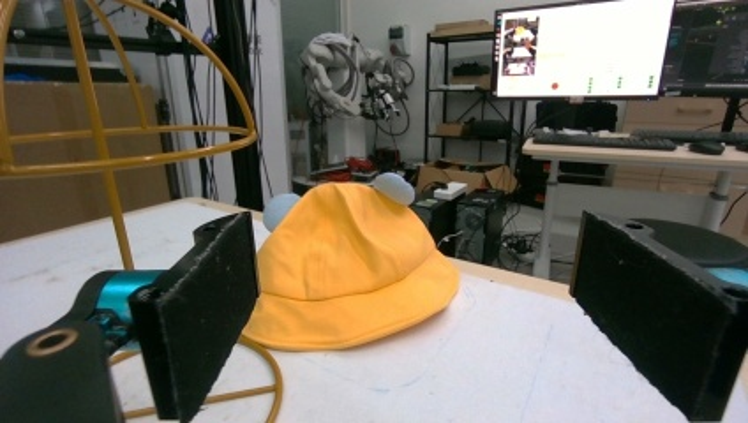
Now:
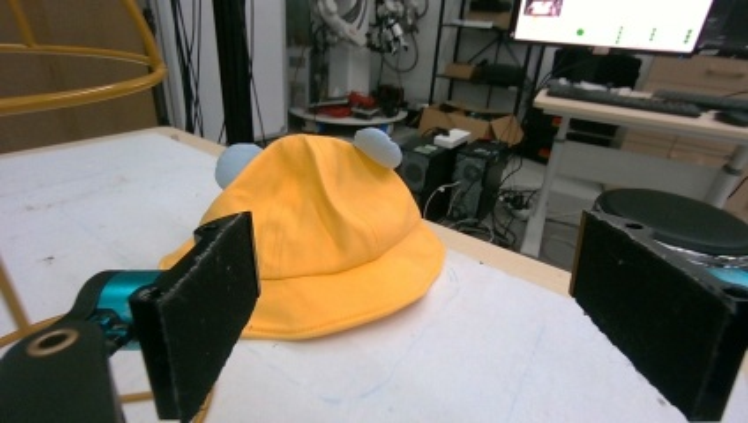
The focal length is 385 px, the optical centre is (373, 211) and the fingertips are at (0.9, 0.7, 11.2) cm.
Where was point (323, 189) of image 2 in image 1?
[354, 223]
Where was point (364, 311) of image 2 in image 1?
[398, 320]
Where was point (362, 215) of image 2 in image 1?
[388, 243]
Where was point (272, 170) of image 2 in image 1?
[310, 213]
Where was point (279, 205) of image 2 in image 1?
[318, 240]
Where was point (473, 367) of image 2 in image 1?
[496, 358]
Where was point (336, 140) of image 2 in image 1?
[359, 185]
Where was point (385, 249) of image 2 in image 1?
[409, 271]
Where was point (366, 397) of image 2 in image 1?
[409, 386]
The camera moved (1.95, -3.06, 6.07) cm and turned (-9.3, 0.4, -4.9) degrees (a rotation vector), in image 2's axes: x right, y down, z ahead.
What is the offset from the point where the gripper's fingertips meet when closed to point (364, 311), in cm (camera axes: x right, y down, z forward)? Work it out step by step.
In image 1: (398, 320)
Lens distortion: small
Without the rotation = (398, 320) rotated by (9.3, -0.4, 4.9) degrees = (388, 257)
Parallax in y = 257 - 311 = -54 px
Pixels from centre = 257 - 211 = 46 px
Depth = (focal length * move down - pixels from centre * move ahead) / parallax = (385 * (-3.06) - 46 * 6.07) / (-54) = (-1178.1 - 279.22) / (-54) = -1457.32 / (-54) = 27.0 cm
Right of the camera = (x - centre x) * depth / focal length = (364 - 373) * 27.0 / 385 = -0.6 cm
Down from the camera = (y - centre y) * depth / focal length = (311 - 211) * 27.0 / 385 = 7.0 cm
Offset = (right, down, depth) - fingertips = (-0.6, 7.0, 27.0) - (0.9, 0.7, 11.2) = (-1.5, 6.3, 15.8) cm
Between the fingers? no
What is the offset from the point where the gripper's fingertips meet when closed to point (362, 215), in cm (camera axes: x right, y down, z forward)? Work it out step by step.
In image 1: (388, 243)
Lens distortion: small
Without the rotation = (388, 243) rotated by (9.3, -0.4, 4.9) degrees = (385, 181)
Parallax in y = 181 - 215 = -34 px
Pixels from centre = 181 - 211 = -30 px
Depth = (focal length * move down - pixels from centre * move ahead) / parallax = (385 * (-3.06) - (-30) * 6.07) / (-34) = (-1178.1 - (-182.1)) / (-34) = -996 / (-34) = 29.3 cm
Right of the camera = (x - centre x) * depth / focal length = (362 - 373) * 29.3 / 385 = -0.8 cm
Down from the camera = (y - centre y) * depth / focal length = (215 - 211) * 29.3 / 385 = 0.3 cm
Offset = (right, down, depth) - fingertips = (-0.8, 0.3, 29.3) - (0.9, 0.7, 11.2) = (-1.7, -0.4, 18.1) cm
Between the fingers? no
